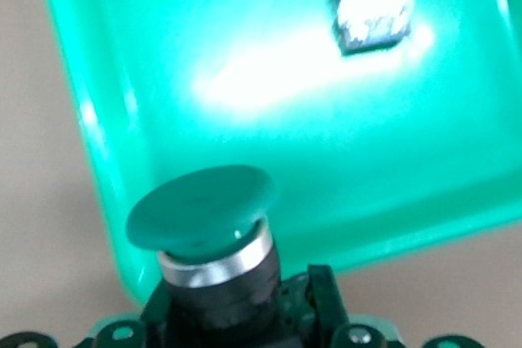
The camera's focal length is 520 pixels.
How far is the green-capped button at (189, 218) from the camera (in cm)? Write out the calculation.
True size: about 3.7 cm
Edges: (127, 237), (270, 194)
Apparent size = sqrt((270 - 127)^2 + (237 - 194)^2) = 149 px
Depth = focal length * true size / apparent size = 520 * 3.7 / 149 = 12.9 cm
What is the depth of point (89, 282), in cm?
27.7
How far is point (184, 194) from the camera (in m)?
0.140
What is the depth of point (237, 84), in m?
0.281
